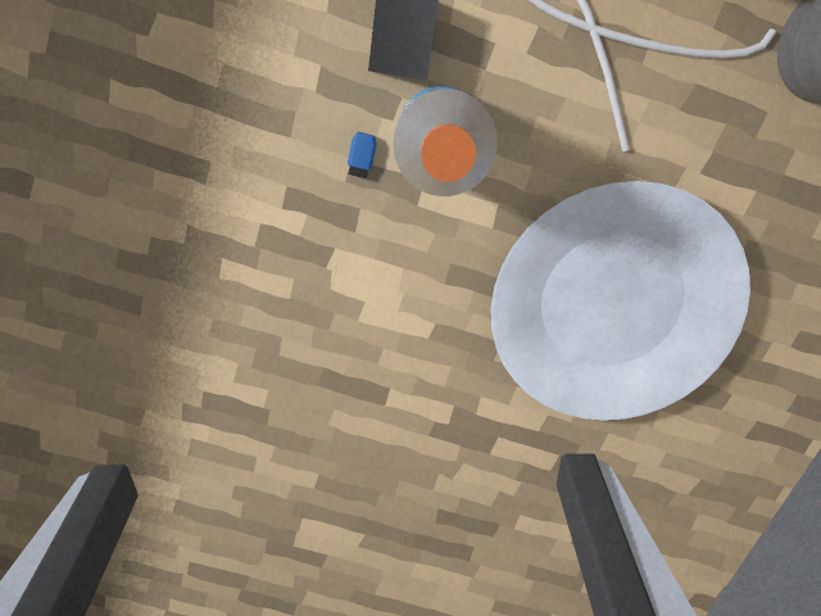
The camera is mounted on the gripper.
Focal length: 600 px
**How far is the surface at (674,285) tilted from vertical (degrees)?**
90 degrees.

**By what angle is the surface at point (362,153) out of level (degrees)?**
0 degrees.

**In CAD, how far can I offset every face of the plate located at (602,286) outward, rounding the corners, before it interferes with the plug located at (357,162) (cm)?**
12.8 centimeters.

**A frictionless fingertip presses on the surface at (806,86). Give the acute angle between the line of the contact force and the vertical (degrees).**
90 degrees.

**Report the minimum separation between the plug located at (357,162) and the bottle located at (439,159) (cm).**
1.8 centimeters.

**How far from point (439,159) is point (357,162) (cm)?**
15.4 centimeters.

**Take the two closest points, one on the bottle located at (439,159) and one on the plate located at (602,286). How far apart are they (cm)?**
6.9 centimeters.

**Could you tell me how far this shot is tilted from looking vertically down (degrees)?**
21 degrees.

